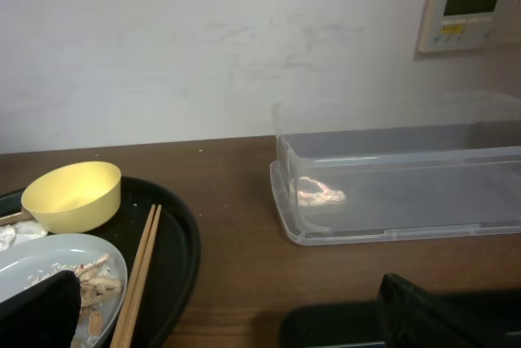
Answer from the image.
(1) What's the yellow bowl's width?
Solution: About 4.6 in across.
